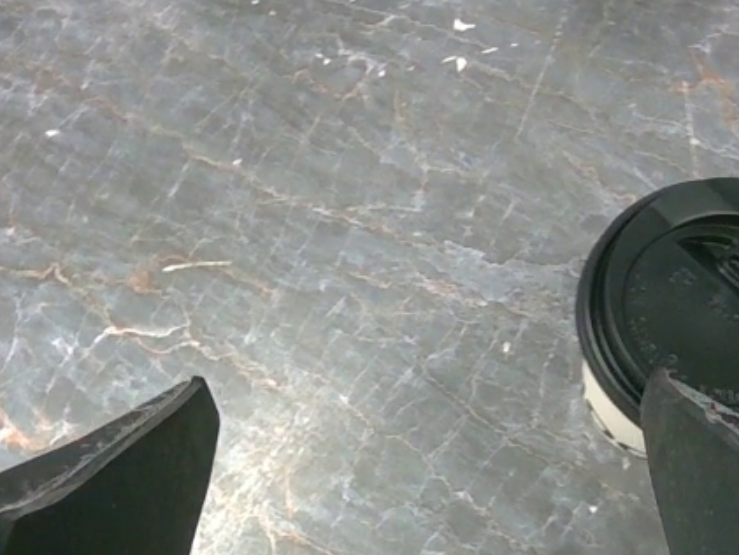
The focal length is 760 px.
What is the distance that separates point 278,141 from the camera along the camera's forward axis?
1.321 ft

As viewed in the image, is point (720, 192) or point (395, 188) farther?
point (395, 188)

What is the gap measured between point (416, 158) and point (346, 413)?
134mm

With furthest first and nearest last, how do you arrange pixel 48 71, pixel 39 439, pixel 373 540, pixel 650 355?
pixel 48 71, pixel 39 439, pixel 373 540, pixel 650 355

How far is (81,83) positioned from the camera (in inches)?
17.12

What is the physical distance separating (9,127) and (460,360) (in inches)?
10.92

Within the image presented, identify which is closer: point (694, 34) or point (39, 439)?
point (39, 439)

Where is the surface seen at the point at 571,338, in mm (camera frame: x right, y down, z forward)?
(93, 28, 340)

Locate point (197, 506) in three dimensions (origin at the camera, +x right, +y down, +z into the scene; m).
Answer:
(-0.032, 0.043, 0.143)

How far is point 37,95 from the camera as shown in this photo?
43.6 centimetres

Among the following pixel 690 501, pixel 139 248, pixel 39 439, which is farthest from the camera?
pixel 139 248

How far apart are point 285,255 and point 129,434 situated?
0.871 feet

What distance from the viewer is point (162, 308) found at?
1.232ft

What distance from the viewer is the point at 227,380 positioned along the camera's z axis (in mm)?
357

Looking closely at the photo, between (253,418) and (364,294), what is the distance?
0.252 ft

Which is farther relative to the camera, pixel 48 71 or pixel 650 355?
pixel 48 71

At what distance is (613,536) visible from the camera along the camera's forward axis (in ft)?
1.002

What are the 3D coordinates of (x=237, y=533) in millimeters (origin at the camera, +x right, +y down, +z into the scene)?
(-56, 111, 329)

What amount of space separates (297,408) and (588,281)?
16.3 centimetres

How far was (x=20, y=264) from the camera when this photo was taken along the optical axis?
39.6cm

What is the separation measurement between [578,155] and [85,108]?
26.5cm

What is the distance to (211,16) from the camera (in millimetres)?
441

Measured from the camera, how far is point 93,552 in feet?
0.325
